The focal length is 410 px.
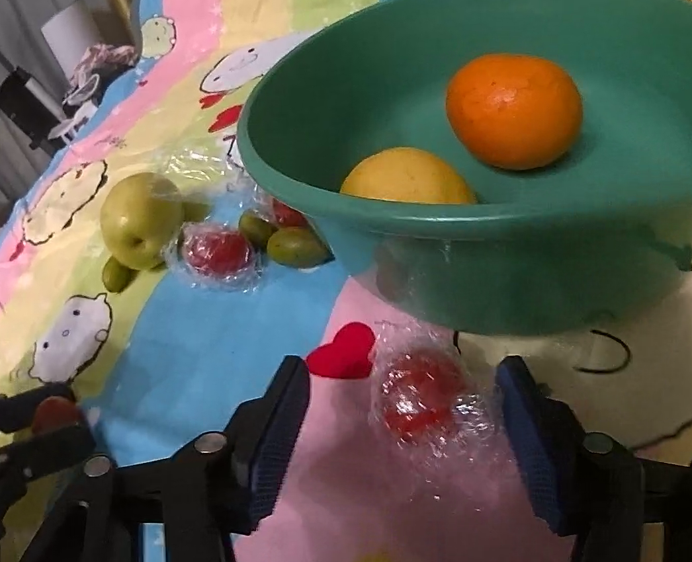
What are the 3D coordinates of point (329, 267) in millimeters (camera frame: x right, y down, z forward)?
(-8, -6, 182)

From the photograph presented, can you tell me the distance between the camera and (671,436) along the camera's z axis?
0.086 metres

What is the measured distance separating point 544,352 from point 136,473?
0.407 ft

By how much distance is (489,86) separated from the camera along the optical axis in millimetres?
152

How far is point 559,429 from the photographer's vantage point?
74 millimetres

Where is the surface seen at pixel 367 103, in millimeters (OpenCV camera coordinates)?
(10, -97, 209)

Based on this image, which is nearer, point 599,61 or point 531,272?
point 531,272

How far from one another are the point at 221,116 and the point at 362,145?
19.8 centimetres

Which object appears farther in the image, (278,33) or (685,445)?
(278,33)

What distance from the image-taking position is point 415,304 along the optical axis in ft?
0.396

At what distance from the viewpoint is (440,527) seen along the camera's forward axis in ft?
0.325

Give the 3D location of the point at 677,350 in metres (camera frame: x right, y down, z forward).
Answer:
(0.108, 0.025, 0.101)

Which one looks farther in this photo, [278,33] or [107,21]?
[107,21]

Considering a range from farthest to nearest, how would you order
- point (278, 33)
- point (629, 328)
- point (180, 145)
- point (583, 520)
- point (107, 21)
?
1. point (107, 21)
2. point (278, 33)
3. point (180, 145)
4. point (629, 328)
5. point (583, 520)

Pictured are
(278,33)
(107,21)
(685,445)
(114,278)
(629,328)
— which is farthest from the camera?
(107,21)

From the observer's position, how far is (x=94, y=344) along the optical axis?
0.212 m

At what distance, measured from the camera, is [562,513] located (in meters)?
0.058

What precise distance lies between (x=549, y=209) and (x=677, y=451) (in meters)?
0.090

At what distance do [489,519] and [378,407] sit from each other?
0.047 metres

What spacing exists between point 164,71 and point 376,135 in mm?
501

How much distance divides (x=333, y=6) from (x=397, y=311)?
47.2 centimetres

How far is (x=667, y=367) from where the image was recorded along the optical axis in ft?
0.328

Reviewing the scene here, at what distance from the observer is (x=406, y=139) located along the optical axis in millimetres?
214
